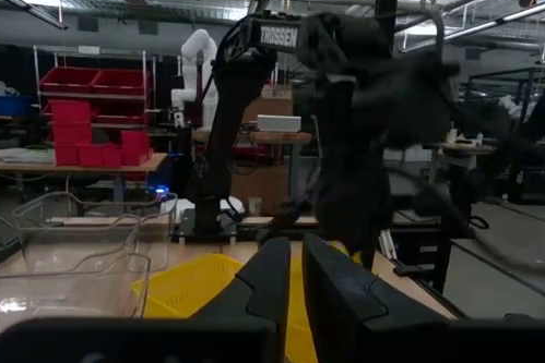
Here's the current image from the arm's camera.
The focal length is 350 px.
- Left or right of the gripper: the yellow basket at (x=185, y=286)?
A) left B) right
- A
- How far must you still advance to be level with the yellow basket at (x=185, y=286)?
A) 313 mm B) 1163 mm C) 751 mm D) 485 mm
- A
